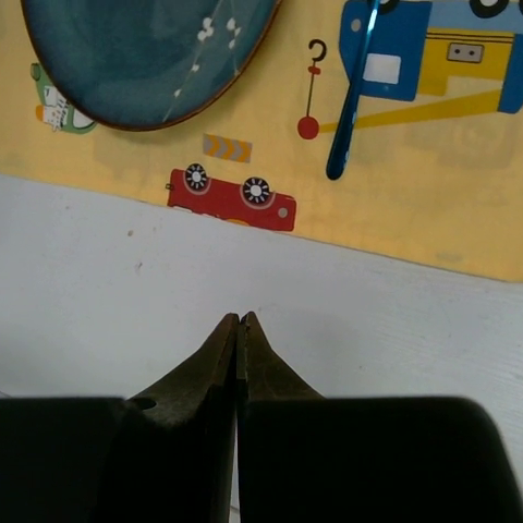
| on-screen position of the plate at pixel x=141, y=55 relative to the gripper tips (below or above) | above |
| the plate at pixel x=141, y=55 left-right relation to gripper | left |
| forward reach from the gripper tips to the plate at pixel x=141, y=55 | 0.226 metres |
